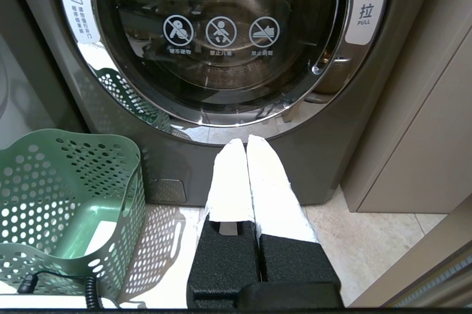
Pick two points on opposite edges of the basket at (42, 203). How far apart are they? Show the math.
Physical size ≈ 32.6 cm
Endpoints: (32, 272), (53, 129)
Size in the image = √((53 - 32)² + (272 - 129)²) = 145 px
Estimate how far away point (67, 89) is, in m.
0.647
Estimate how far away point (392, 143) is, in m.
0.657
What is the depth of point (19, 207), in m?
0.676
